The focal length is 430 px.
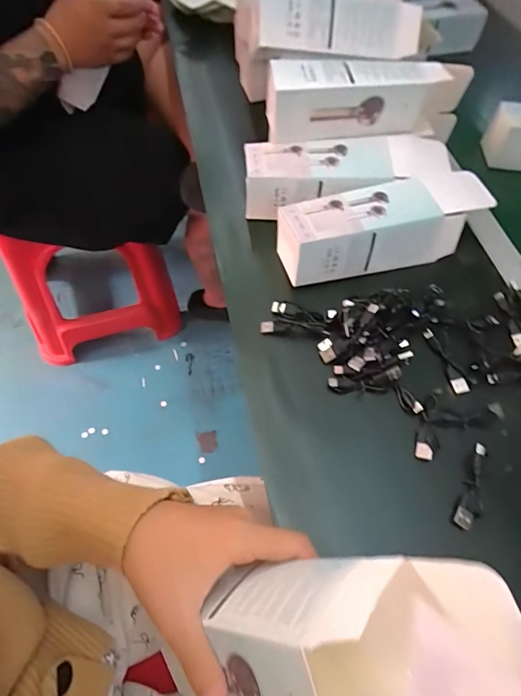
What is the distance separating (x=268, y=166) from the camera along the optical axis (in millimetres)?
469

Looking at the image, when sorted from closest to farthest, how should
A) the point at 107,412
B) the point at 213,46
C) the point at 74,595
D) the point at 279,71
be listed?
the point at 74,595 → the point at 279,71 → the point at 213,46 → the point at 107,412

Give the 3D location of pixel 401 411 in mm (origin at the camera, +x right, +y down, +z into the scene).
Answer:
(127, 57, 384)

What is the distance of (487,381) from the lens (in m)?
0.399

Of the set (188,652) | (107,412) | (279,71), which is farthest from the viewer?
(107,412)

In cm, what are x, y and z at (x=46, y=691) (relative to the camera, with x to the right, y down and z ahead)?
(-15.9, 25.4, 31.5)

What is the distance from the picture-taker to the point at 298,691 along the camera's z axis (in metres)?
0.188

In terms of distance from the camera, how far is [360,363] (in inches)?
15.47

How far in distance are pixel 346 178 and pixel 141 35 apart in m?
0.475

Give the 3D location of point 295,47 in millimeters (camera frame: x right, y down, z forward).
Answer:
(39, -342, 485)

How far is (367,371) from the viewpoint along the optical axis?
1.284 feet

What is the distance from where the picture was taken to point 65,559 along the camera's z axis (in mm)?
303

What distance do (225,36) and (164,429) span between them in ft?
2.938

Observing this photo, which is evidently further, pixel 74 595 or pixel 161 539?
pixel 74 595

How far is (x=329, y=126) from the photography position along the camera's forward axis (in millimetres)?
477

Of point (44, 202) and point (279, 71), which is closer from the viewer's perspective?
point (279, 71)

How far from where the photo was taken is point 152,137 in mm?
592

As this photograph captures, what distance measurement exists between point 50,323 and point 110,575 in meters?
0.816

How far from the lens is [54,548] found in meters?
0.296

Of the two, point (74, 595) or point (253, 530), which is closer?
point (253, 530)

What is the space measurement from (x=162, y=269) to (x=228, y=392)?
1.217ft

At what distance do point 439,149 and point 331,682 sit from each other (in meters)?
0.509

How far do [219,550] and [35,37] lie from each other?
703 millimetres
